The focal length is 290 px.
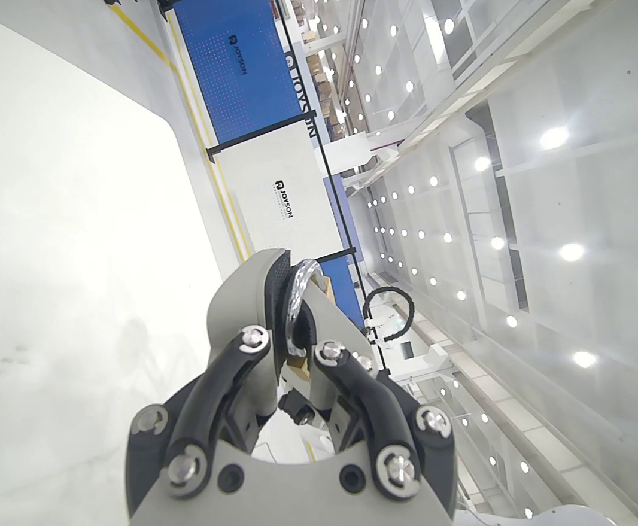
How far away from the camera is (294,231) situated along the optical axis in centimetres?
312.4

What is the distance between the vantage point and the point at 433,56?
7.239 m

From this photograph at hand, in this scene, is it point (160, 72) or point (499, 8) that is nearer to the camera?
point (160, 72)

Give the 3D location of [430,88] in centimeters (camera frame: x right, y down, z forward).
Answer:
(284.5, -448.3, 765.9)

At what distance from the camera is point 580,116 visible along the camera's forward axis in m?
5.708

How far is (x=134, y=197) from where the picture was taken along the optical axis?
37.6 cm

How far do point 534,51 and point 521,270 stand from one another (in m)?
4.900

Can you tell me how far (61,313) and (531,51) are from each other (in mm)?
8963

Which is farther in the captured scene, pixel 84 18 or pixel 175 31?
pixel 175 31

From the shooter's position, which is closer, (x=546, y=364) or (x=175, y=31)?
(x=175, y=31)

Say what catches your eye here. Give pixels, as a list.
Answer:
- silver shackle [299, 299]

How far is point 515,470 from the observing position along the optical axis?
728.6 cm

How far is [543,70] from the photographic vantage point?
6180mm

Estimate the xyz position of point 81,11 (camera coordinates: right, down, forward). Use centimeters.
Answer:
(-131.8, -141.7, 143.9)

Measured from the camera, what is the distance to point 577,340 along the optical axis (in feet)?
20.959

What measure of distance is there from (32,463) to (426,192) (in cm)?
979.8

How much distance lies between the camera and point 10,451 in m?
0.152

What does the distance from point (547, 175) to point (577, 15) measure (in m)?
3.026
